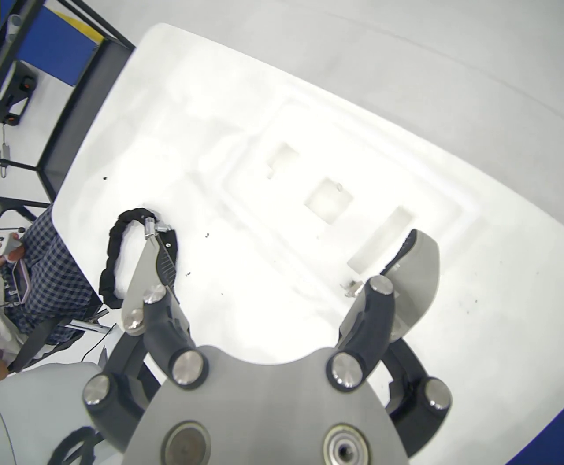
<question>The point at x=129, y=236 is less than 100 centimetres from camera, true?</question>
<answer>yep</answer>
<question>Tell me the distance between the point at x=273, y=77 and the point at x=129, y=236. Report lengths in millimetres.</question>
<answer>about 426 millimetres</answer>
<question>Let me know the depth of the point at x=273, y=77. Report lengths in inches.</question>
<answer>about 14.0 inches</answer>
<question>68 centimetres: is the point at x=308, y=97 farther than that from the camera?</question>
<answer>nope</answer>
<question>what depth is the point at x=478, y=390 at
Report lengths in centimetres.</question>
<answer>about 23.4 centimetres</answer>
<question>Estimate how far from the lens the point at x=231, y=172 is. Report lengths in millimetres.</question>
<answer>about 336 millimetres</answer>
